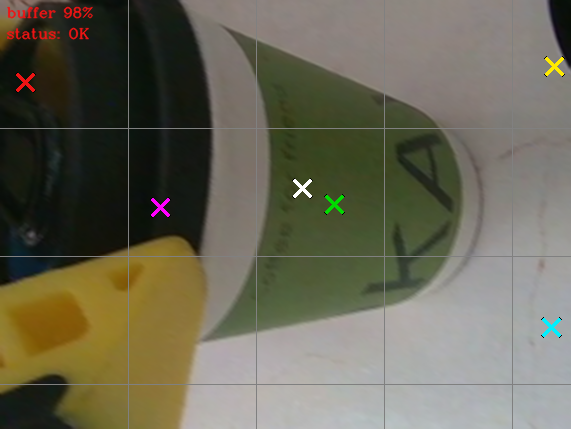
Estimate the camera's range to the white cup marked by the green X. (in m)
The white cup marked by the green X sits about 0.155 m away.
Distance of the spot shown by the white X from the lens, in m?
I'd estimate 0.147 m.
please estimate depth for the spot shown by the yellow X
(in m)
Close to 0.194 m.
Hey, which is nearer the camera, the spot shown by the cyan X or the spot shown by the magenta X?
The spot shown by the magenta X.
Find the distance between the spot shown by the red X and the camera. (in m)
0.152 m from the camera.
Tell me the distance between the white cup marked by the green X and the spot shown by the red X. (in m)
Roughly 0.073 m.
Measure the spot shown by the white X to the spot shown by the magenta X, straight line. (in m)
Approximately 0.036 m.
